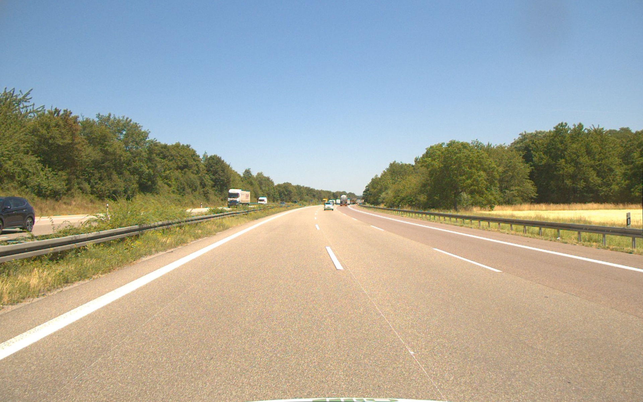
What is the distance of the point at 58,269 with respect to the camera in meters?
9.90

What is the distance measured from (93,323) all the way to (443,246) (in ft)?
50.1

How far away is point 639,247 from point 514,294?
13652mm

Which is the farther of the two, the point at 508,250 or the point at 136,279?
the point at 508,250

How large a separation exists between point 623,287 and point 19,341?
10.3 metres

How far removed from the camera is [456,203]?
260 feet

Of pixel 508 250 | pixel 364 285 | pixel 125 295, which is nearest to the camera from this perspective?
pixel 125 295

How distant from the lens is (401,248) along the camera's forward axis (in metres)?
19.0

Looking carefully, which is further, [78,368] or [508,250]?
[508,250]

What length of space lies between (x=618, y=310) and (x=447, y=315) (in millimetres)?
2818

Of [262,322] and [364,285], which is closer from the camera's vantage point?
[262,322]

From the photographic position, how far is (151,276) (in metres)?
11.0

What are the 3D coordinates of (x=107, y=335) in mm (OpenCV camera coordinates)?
(-2513, 1504, 6202)

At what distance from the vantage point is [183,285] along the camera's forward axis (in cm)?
1001

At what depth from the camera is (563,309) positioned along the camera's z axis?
8.09 m

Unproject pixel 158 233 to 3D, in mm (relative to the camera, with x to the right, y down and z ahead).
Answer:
(-5595, 1134, 17939)

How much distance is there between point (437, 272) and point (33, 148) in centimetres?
5924

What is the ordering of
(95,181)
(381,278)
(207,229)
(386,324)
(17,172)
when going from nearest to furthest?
(386,324)
(381,278)
(207,229)
(17,172)
(95,181)

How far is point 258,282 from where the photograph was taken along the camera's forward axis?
10548mm

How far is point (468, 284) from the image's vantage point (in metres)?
10.7

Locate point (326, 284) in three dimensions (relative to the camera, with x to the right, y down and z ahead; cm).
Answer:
(0, 156, 1017)

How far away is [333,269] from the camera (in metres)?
12.6

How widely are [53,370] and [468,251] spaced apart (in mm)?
15096
